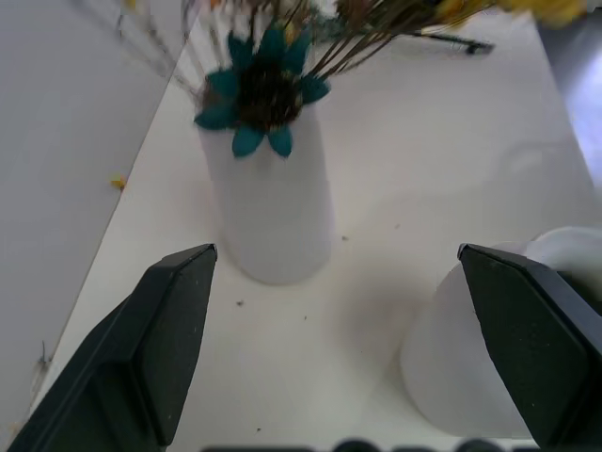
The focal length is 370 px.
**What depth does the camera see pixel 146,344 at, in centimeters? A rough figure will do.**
6 centimeters

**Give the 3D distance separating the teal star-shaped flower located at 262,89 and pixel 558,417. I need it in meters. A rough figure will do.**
0.14 meters

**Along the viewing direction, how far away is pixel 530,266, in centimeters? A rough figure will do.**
8 centimeters

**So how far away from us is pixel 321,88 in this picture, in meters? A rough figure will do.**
0.16 meters

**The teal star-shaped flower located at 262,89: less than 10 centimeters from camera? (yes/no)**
no

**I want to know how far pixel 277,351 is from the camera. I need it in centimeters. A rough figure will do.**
25 centimeters

